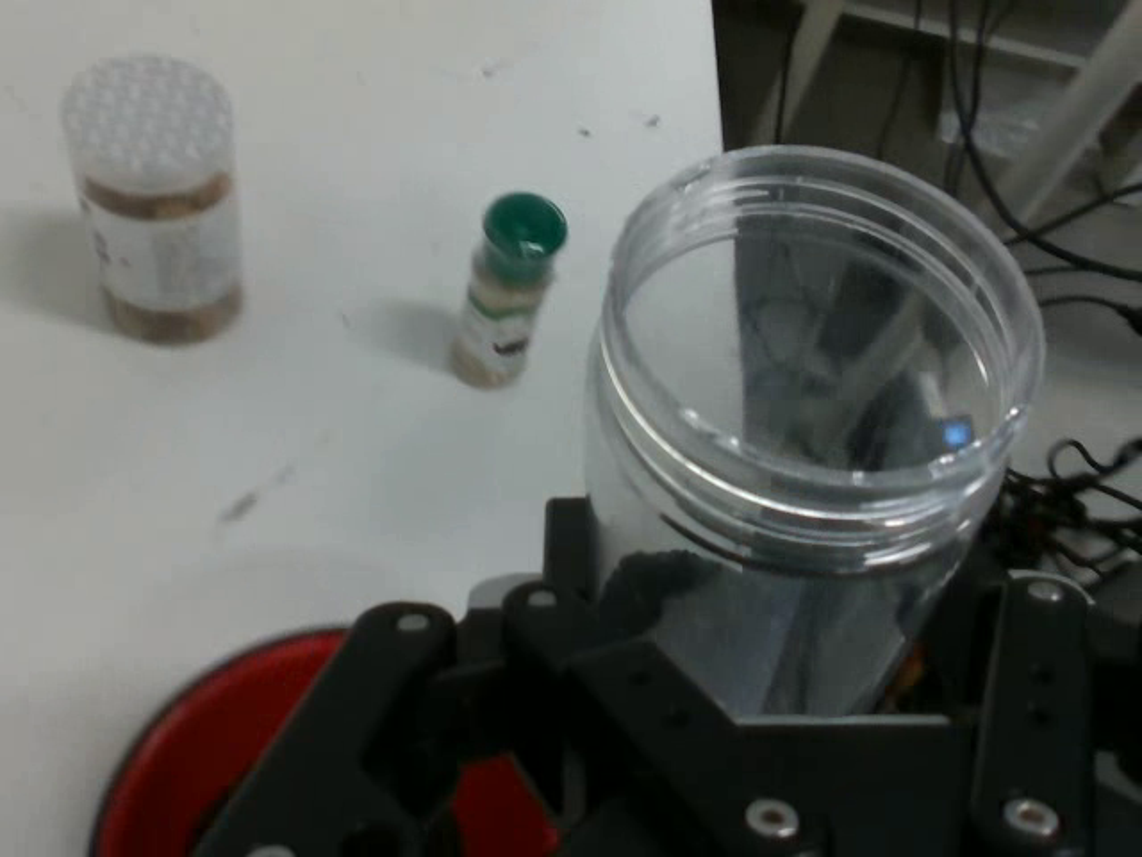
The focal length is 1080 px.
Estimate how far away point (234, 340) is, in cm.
52.0
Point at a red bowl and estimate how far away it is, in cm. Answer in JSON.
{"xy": [198, 748], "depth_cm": 38.0}
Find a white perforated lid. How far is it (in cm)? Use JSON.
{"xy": [148, 118], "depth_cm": 42.6}
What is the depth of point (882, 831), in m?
0.10
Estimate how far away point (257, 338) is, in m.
0.52
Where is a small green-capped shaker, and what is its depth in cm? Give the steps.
Pixel: (507, 286)
Endpoints: (470, 277), (543, 301)
Span in the image = sqrt((543 - 470)**2 + (301 - 277)**2) = 77 px
Real span ~ 3.4 cm
Depth = focal length * real span / span in the image = 1080 * 3.4 / 77 = 47.7 cm
